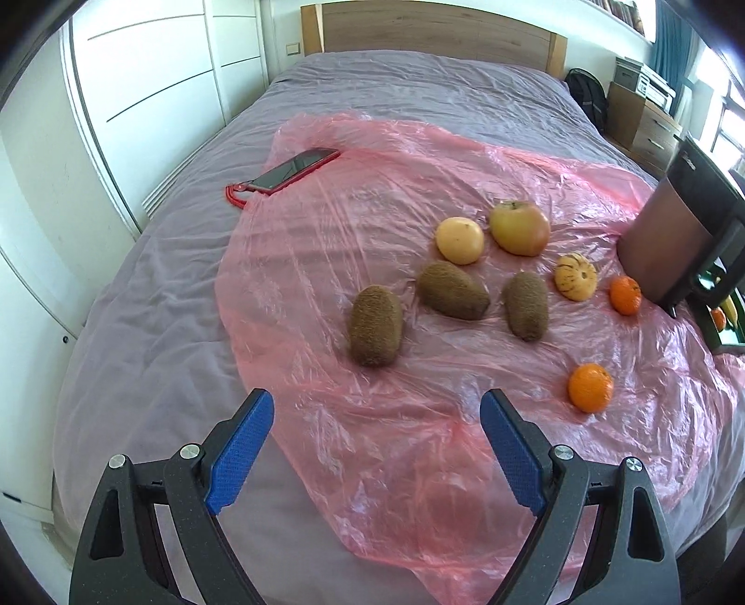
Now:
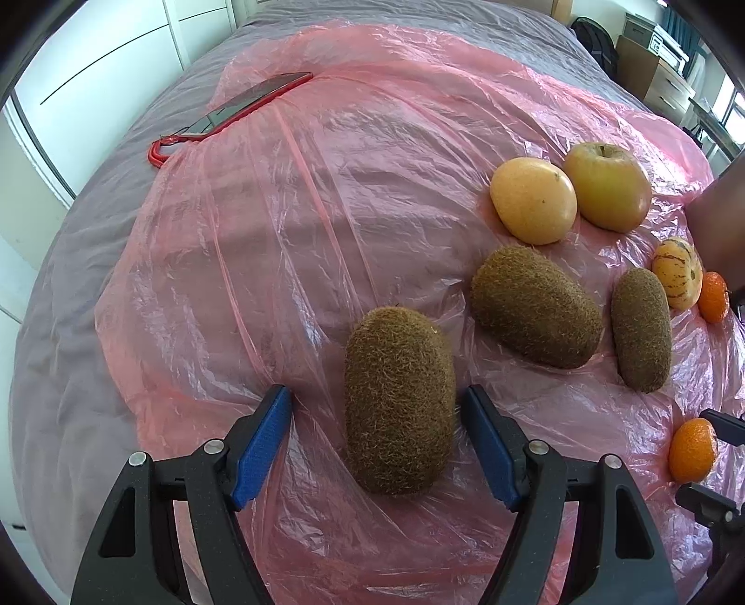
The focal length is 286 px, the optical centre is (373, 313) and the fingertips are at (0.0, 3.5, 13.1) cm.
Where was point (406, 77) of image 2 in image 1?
[399, 162]
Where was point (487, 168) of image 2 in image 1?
[437, 224]
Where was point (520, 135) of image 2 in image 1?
[463, 201]
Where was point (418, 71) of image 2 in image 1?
[406, 160]
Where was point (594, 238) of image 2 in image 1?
[502, 259]
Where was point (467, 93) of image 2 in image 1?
[434, 175]
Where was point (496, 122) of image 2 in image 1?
[447, 195]
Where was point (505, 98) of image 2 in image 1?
[458, 177]
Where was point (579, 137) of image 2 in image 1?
[513, 197]
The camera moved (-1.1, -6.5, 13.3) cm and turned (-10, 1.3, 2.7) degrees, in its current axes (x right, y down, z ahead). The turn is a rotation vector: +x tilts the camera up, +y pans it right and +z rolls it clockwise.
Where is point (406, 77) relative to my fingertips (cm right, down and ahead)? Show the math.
Same point in image 1: (399, 162)
Lens distortion: too large to triangulate
Estimated depth ≈ 17.6 cm
Right of the camera ≈ 2.8 cm
Down from the camera ≈ -19.7 cm
From the fingertips = (right, down, depth) − fingertips = (2.8, -19.7, 17.6) − (0.0, 3.5, 13.1) = (2.8, -23.2, 4.5) cm
Between the fingers? no
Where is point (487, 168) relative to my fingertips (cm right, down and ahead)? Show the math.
Same point in image 1: (437, 224)
Lens distortion: too large to triangulate
Estimated depth ≈ 14.8 cm
Right of the camera ≈ 7.0 cm
Down from the camera ≈ -8.9 cm
From the fingertips = (right, down, depth) − fingertips = (7.0, -8.9, 14.8) − (0.0, 3.5, 13.1) = (7.0, -12.4, 1.7) cm
Between the fingers? no
